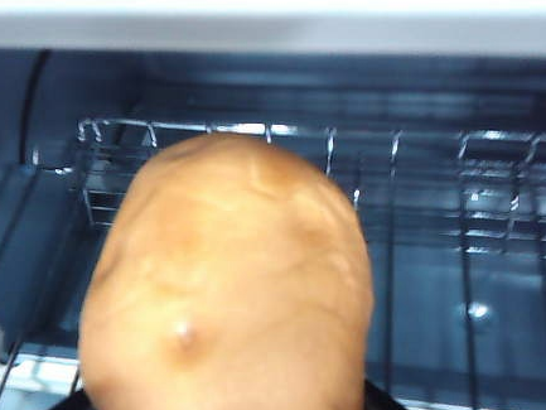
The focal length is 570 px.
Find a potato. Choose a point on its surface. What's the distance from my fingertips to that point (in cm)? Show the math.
Where the fingertips would meet: pixel (236, 389), depth ≈ 13.4 cm
Potato: pixel (228, 305), depth ≈ 9.3 cm
Forward = object depth - fingertip depth = 9.3 - 13.4 = -4.1 cm
Right of the fingertips ≈ -0.1 cm
Down from the fingertips ≈ -2.2 cm
Straight-line distance = √(forward² + right² + down²) = √((-4.1)² + (-0.1)² + (-2.2)²) = 4.7 cm
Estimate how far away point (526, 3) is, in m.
0.06
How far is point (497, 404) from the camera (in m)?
0.20
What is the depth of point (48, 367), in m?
0.20
